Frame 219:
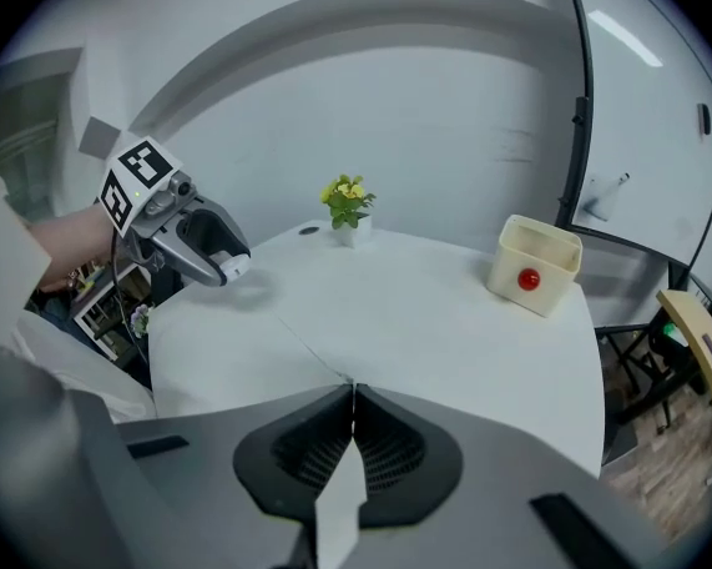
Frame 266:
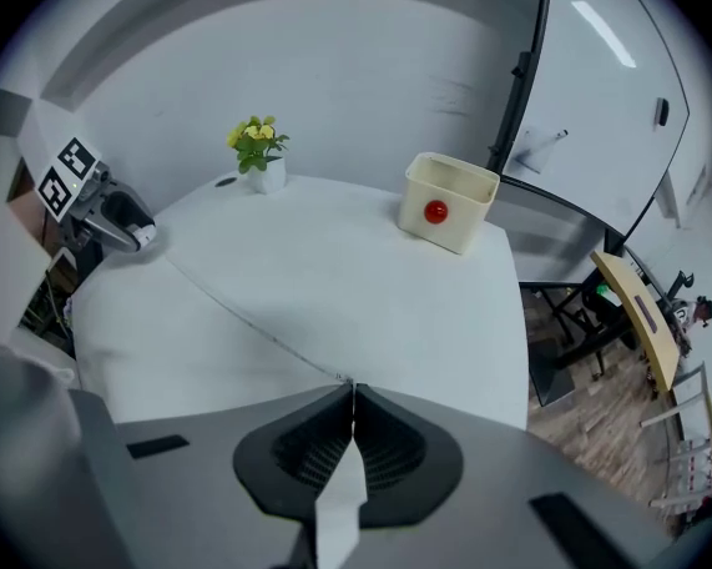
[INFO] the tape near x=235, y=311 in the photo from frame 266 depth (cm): 17.9
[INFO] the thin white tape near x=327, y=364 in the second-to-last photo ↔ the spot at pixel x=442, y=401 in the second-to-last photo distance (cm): 13.0
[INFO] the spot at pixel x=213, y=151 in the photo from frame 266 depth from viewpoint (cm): 52.4
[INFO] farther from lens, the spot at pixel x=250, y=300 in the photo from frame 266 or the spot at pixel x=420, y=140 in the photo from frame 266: spot at pixel x=420, y=140 in the photo from frame 266
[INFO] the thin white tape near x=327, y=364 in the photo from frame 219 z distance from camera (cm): 20.5
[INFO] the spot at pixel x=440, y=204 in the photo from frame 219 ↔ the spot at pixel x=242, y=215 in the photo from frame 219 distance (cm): 88.4
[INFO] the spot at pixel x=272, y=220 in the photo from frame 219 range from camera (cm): 81.1
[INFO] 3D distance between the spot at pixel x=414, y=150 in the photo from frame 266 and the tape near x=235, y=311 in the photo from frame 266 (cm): 75.3
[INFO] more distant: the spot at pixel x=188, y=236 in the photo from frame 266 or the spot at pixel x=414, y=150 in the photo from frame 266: spot at pixel x=414, y=150 in the photo from frame 266
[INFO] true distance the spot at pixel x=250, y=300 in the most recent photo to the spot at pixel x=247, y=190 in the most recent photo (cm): 35.6
